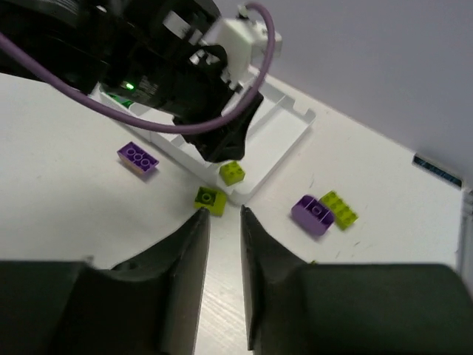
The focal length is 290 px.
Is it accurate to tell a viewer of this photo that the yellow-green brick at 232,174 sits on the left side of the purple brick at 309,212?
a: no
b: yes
b
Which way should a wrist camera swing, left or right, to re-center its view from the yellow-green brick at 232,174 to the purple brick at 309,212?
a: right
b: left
a
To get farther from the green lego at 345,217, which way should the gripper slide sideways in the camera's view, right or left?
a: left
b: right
a
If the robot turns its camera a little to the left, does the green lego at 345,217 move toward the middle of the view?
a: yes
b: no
b
